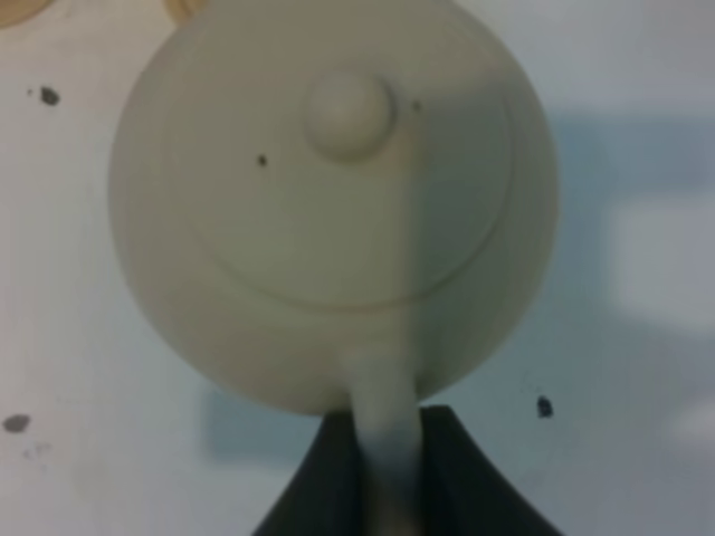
Give me the range from the camera to pixel (x=152, y=407). Tell me briefly.
0.21m from the camera.
Does the camera see pixel (x=351, y=412) at a greater distance than pixel (x=441, y=403)? Write 1 for yes and 0 for no.
0
How much is the distance from pixel (x=78, y=60) to pixel (x=351, y=412)? Tell me briefly.
Estimated: 0.15m.
Is the camera closer to pixel (x=657, y=240) than to pixel (x=78, y=60)? Write 1 for yes and 0 for no.
0
Pixel (x=331, y=423) — depth? Tell me briefly.
Somewhere near 0.11m.
What distance separates pixel (x=210, y=485) from the camera? Tell me briefly.
Estimated at 0.21m.
